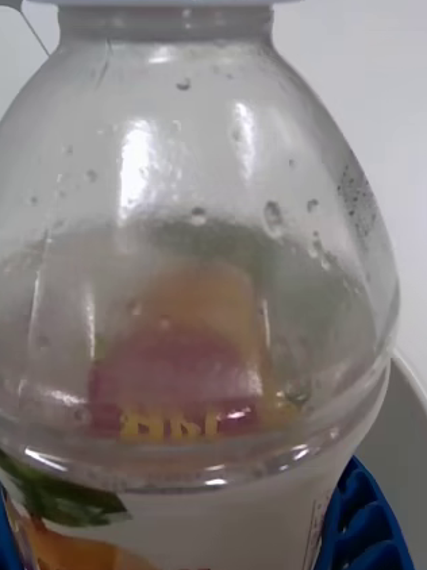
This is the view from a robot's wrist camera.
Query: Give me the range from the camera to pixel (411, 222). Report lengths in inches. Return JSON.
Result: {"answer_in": 21.0}
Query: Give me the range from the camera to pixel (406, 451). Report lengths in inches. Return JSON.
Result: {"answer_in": 9.9}
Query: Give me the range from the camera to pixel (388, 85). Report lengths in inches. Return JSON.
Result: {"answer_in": 23.8}
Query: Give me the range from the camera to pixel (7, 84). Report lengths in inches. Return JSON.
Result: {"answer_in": 23.6}
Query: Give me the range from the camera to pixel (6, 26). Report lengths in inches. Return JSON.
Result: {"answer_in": 25.2}
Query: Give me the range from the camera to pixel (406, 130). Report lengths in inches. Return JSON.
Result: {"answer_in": 22.8}
